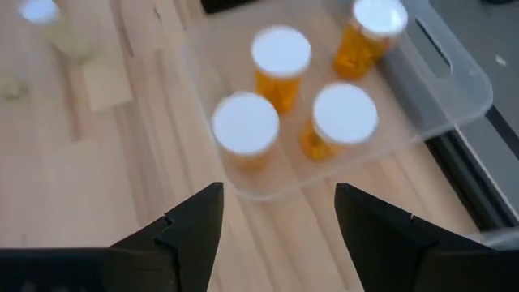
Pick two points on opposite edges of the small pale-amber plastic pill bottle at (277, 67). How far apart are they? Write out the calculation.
Real size: about 3.8 cm
Opposite edges: (253, 59), (301, 76)
Size in the image = sqrt((301 - 253)^2 + (76 - 59)^2) = 51 px
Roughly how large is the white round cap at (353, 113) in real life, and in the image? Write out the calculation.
Real size: about 4.5 cm
Opposite edges: (313, 113), (376, 113)
Size in the image = 376 - 313 = 63 px
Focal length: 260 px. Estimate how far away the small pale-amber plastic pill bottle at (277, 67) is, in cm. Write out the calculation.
Depth = focal length * real size / size in the image = 260 * 3.8 / 51 = 19.4 cm
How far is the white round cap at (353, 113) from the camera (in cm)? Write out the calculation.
Depth = focal length * real size / size in the image = 260 * 4.5 / 63 = 18.6 cm
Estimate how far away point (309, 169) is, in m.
0.242
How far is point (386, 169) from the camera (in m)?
0.243
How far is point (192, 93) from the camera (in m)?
0.265
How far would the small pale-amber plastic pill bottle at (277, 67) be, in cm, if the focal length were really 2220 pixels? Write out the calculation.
Depth = focal length * real size / size in the image = 2220 * 3.8 / 51 = 165.4 cm
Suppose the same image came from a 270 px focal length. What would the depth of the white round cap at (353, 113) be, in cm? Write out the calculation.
Depth = focal length * real size / size in the image = 270 * 4.5 / 63 = 19.3 cm
